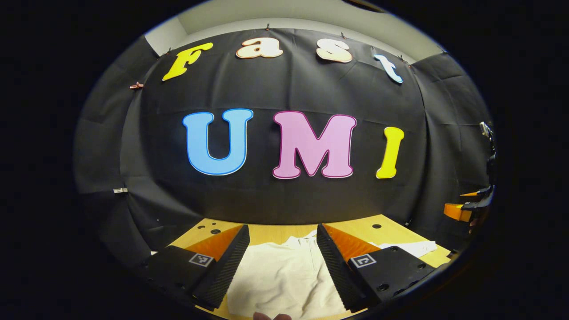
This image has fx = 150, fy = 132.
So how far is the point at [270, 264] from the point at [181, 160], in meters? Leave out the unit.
0.631

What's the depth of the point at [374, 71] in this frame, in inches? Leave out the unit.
20.0

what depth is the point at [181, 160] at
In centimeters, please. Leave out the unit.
55.0

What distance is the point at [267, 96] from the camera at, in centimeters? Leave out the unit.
53.1

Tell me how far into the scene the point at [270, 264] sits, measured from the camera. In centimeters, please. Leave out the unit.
37.4

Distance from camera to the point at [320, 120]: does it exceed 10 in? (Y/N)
Y

